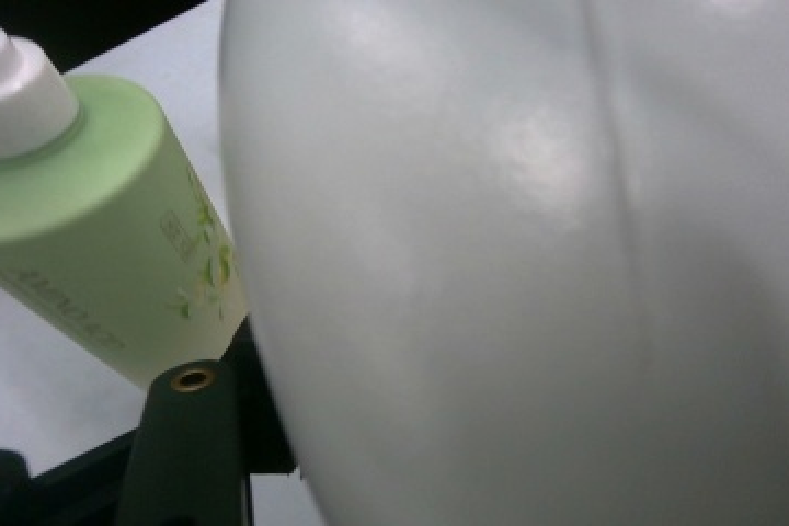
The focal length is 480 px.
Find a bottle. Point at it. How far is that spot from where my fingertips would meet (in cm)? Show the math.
Where the fingertips would meet: at (444, 290), depth ≈ 11.2 cm
Bottle: at (84, 224), depth ≈ 14.3 cm
Ahead = object depth - fingertip depth = 14.3 - 11.2 = 3.1 cm
Right of the fingertips ≈ -10.6 cm
Down from the fingertips ≈ -1.8 cm
Straight-line distance = √(ahead² + right² + down²) = √(3.1² + (-10.6)² + (-1.8)²) = 11.2 cm
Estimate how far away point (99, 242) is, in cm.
14.9
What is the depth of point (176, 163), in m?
0.166
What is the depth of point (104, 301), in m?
0.166
